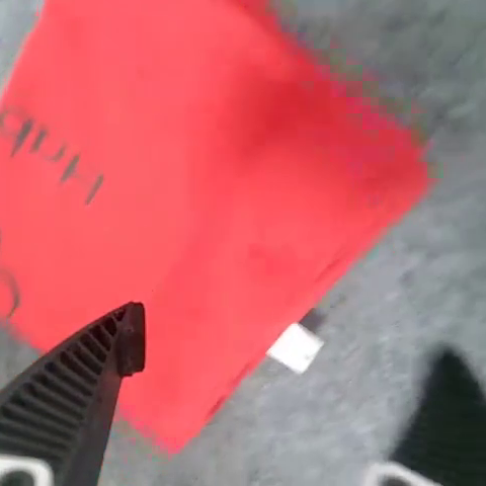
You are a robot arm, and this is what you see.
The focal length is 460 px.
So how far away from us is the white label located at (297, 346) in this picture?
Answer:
I'd estimate 19.0 cm.
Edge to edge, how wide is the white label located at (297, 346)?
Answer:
Roughly 1.7 cm.
